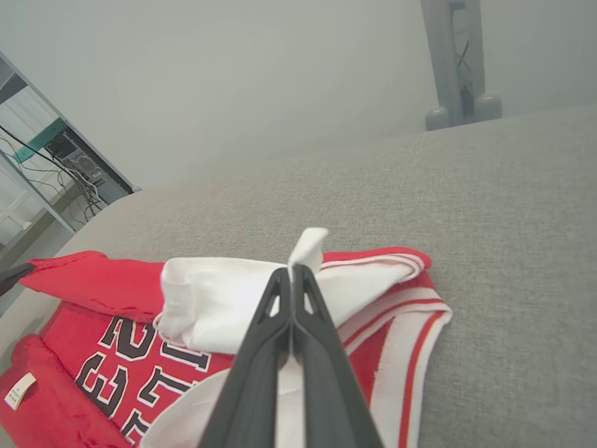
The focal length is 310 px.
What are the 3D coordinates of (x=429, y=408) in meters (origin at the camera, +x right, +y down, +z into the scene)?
(0.059, 0.083, 0.133)

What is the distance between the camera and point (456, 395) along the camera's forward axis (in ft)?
0.435

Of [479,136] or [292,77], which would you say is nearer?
[479,136]

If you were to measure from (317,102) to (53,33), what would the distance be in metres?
0.656

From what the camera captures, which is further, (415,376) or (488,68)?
(488,68)

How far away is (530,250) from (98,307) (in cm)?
34.2

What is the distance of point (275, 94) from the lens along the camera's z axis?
643 millimetres

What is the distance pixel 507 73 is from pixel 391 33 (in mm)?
185

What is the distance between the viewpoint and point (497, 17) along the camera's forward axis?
0.439m

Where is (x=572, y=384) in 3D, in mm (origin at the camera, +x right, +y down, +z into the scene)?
(111, 65, 119)

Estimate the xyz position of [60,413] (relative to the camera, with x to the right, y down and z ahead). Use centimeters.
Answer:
(-18.9, 15.0, 22.0)

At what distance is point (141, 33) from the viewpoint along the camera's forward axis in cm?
64.5

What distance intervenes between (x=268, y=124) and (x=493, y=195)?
0.569 meters

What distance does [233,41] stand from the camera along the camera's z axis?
0.595 m

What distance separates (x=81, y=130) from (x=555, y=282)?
3.846ft

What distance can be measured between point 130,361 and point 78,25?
0.792m

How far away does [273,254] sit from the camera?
0.837 feet

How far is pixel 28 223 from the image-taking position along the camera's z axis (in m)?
1.976

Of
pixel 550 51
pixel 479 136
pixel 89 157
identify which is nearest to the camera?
pixel 479 136

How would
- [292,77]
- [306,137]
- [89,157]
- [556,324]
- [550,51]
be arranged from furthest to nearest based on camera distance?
[89,157], [306,137], [292,77], [550,51], [556,324]

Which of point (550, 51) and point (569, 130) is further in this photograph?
point (550, 51)

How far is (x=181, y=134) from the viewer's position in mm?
815

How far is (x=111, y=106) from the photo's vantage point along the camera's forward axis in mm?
826
